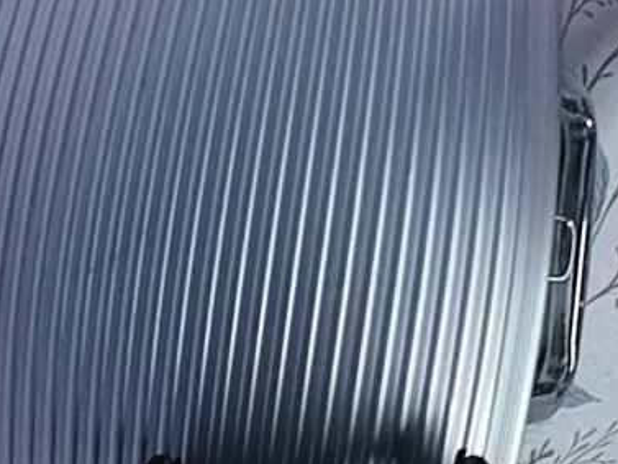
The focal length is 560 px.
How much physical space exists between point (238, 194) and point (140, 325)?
31 mm

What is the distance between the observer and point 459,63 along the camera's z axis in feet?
0.34

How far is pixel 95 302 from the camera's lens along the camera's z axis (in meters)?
0.10

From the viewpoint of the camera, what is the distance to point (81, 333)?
10.1 cm

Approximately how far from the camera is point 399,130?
0.10 metres

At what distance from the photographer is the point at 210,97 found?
4.07 inches

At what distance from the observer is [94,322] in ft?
0.33

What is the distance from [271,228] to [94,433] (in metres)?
0.05

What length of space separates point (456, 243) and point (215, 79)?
5.6 centimetres

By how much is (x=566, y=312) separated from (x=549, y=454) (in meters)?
0.05

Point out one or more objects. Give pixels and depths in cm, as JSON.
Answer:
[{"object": "closed silver briefcase", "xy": [176, 177], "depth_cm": 10.3}]

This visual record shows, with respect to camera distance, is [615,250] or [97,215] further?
[615,250]

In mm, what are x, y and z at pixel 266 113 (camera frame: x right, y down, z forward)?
(-8, -22, 104)

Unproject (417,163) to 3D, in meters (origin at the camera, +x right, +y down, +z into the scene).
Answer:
(0.021, -0.013, 0.104)

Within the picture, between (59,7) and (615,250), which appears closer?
(59,7)

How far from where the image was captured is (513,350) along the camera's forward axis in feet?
0.34

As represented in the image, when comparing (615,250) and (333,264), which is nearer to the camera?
(333,264)

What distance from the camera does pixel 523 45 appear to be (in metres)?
0.10
